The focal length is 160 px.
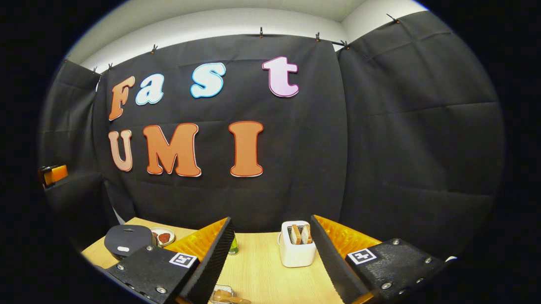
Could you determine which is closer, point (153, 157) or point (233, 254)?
point (233, 254)

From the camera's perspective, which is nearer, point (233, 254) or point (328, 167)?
point (233, 254)

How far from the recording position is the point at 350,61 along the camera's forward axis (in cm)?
74.2

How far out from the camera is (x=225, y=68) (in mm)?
729

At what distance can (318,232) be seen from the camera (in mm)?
123

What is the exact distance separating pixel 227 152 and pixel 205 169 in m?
0.163

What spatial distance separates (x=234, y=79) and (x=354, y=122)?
70.3cm

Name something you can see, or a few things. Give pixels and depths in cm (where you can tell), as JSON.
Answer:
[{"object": "white chopstick holder", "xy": [297, 250], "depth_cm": 42.3}, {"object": "cooker", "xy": [128, 239]}]

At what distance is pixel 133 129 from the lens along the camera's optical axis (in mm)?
693

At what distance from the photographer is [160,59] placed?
2.170 ft

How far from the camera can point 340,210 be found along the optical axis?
2.690 ft

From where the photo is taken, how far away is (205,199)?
78.5cm

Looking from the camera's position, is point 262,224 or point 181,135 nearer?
point 181,135

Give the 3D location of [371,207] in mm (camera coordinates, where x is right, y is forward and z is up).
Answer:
(493, 612, -308)

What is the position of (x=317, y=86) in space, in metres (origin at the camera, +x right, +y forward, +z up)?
(0.261, 0.786, 0.415)

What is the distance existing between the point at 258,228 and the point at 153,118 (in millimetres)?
945

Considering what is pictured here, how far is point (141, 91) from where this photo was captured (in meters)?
0.674

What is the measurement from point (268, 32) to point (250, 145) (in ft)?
2.809
